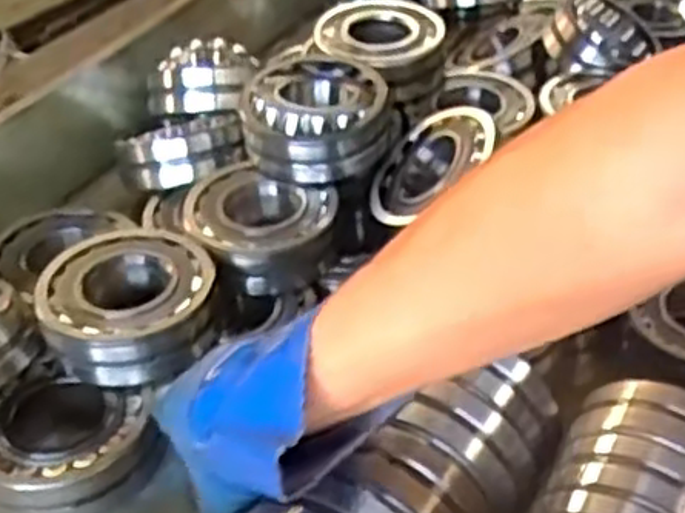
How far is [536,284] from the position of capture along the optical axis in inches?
14.04

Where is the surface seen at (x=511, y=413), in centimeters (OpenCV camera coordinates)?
(10.0, 9.3, 54.5)

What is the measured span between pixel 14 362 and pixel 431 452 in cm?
31.4

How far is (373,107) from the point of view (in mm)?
757

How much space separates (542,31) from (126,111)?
0.424 metres

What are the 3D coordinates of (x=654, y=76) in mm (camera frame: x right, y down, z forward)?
(112, -65, 323)

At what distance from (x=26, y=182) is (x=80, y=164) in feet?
0.181

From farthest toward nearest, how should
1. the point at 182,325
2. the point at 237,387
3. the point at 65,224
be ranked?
the point at 65,224
the point at 182,325
the point at 237,387

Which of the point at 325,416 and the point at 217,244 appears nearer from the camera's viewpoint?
the point at 325,416

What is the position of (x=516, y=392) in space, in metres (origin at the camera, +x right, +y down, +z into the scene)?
(0.102, 0.080, 0.544)

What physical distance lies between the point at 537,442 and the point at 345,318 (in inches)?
7.41

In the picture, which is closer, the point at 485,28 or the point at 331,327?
the point at 331,327

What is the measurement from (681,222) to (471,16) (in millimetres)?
771

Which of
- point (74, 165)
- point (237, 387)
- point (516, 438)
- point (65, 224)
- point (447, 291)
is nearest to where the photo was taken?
point (447, 291)

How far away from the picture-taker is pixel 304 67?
2.670 ft

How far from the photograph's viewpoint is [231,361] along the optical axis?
0.506 meters

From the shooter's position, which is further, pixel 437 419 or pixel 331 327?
pixel 437 419

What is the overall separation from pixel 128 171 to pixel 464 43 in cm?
39.7

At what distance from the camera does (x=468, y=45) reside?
1018 mm

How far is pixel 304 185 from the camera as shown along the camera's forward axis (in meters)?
0.755

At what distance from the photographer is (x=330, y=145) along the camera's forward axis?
739 millimetres

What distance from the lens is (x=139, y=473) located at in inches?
24.96

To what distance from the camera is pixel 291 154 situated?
74.0cm
